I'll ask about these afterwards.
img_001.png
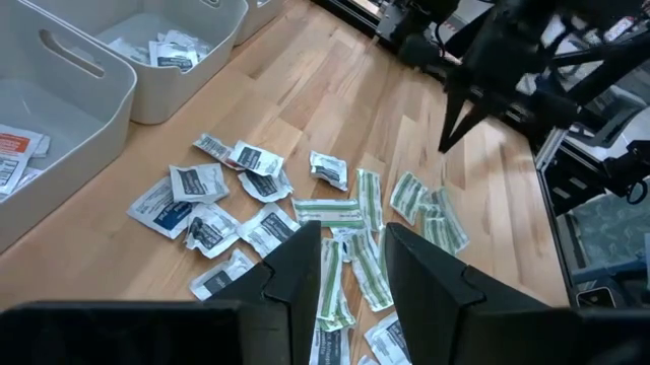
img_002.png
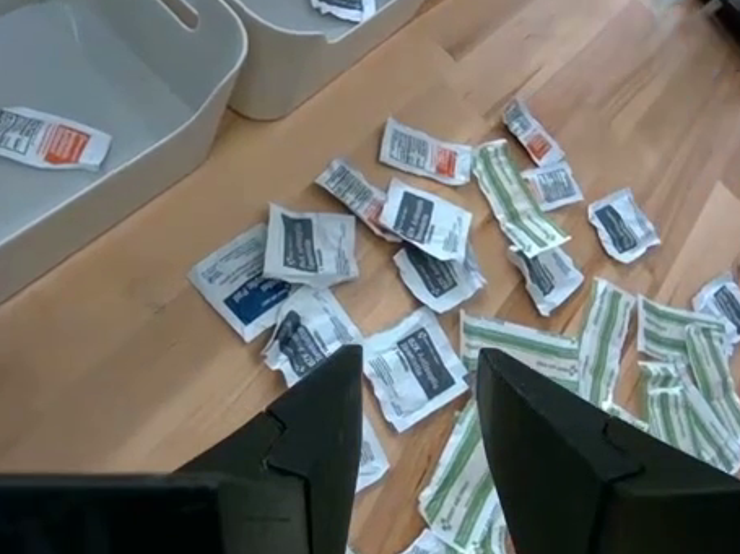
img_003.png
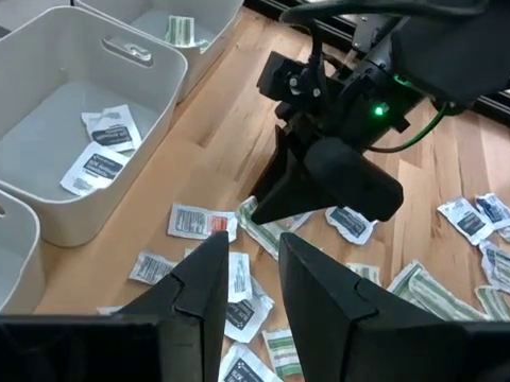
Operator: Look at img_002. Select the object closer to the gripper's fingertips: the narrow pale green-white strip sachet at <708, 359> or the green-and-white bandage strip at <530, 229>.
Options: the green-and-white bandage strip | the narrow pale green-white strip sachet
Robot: the green-and-white bandage strip
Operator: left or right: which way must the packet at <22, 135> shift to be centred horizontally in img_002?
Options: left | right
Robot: right
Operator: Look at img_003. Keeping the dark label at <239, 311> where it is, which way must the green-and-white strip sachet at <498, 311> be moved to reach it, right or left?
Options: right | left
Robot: left
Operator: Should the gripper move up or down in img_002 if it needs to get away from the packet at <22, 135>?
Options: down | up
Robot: down
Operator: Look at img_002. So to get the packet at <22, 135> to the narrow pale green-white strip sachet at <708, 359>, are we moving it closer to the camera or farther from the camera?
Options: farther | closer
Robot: farther
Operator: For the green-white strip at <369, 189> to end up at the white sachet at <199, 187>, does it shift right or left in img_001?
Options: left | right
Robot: left
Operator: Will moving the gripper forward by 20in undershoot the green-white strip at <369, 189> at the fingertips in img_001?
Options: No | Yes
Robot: No
